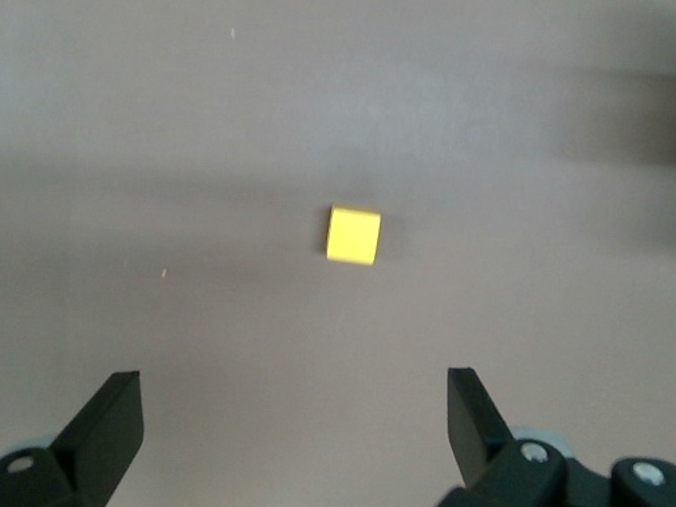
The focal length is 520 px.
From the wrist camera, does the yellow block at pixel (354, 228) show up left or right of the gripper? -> Should be right.
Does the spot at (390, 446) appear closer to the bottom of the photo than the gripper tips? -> Yes.
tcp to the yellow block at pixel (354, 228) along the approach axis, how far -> 0.366 m from the fingertips.
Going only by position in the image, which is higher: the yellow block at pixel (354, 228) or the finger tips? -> In the image, the yellow block at pixel (354, 228) appears higher than the finger tips.
